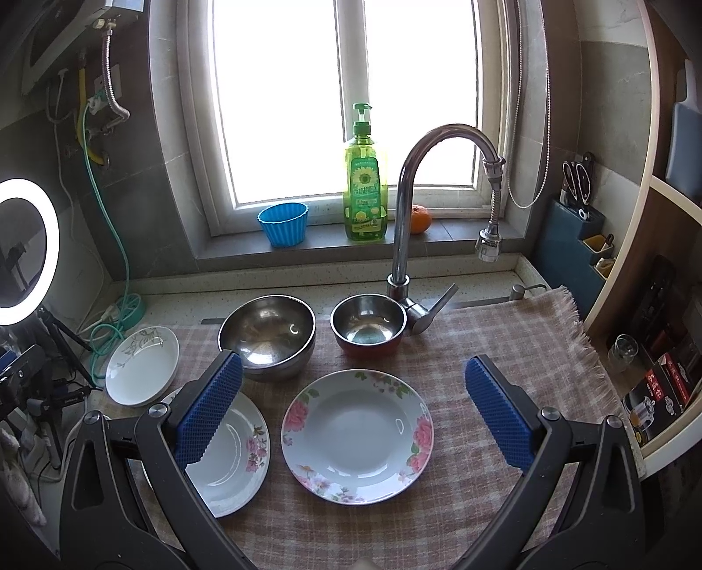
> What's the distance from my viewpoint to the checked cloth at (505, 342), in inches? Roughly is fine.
Maybe 16 inches.
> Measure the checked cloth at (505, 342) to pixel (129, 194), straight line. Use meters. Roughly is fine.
Approximately 0.82 meters.
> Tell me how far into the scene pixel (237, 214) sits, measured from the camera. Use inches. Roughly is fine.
Roughly 25 inches.
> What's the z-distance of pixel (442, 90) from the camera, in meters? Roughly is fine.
0.52 meters, roughly.
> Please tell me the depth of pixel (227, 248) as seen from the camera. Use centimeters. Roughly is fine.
Pixel (227, 248) sits about 59 centimeters away.
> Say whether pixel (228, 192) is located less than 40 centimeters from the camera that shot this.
no
